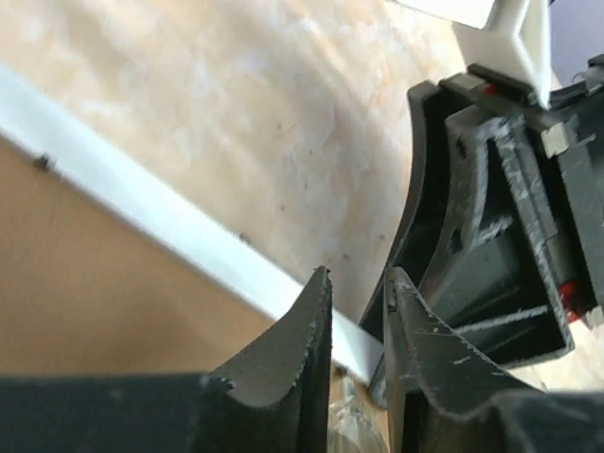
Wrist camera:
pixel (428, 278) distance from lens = 19.7 cm
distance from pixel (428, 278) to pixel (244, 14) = 15.4 cm
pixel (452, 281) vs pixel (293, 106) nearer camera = pixel (452, 281)
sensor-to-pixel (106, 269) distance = 19.2 cm
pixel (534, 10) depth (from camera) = 16.0 cm
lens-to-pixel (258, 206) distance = 23.8 cm
